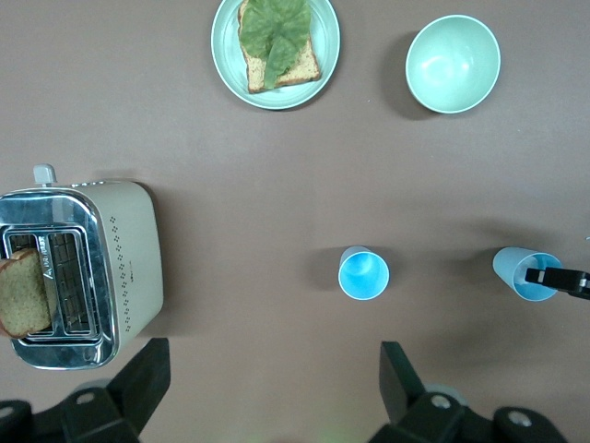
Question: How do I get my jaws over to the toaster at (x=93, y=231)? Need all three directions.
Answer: Left by 25.2 centimetres, up by 2.9 centimetres and forward by 29.4 centimetres

